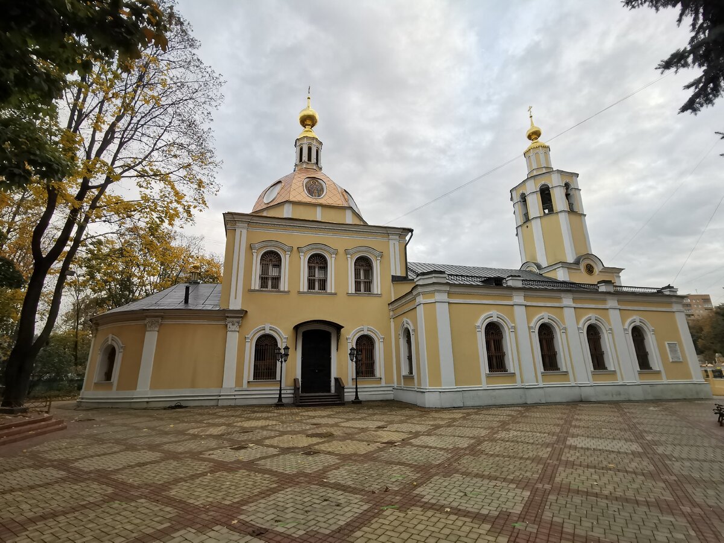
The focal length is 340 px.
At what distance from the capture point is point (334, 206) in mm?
18656

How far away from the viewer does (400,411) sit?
505 inches

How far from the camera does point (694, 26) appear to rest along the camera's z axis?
18.2ft

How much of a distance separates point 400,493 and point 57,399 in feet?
82.4

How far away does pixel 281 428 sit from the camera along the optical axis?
958 cm

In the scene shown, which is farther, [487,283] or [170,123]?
[487,283]

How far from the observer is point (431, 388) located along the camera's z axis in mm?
13492

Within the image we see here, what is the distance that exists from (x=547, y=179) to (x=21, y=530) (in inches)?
1082

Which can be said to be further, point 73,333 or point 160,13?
point 73,333

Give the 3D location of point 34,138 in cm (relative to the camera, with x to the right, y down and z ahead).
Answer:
(-586, -238, 615)

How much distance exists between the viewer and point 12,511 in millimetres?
4125

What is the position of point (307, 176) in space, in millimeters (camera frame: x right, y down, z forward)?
(-3126, -5440, 19672)

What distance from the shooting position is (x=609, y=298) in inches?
684

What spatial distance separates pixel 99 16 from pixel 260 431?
889 centimetres

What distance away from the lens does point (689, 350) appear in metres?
17.8

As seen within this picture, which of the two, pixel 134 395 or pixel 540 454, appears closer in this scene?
pixel 540 454

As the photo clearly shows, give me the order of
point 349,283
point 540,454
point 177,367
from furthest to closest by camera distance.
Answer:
point 349,283, point 177,367, point 540,454

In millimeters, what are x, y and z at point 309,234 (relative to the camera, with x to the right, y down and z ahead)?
(-2691, -1913, 17719)

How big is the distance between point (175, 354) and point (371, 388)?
888cm

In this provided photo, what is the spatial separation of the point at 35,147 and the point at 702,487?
1188 centimetres

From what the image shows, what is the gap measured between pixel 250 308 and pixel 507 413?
37.9 feet

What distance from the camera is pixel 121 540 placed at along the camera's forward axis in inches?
136

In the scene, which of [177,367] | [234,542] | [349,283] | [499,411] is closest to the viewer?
[234,542]
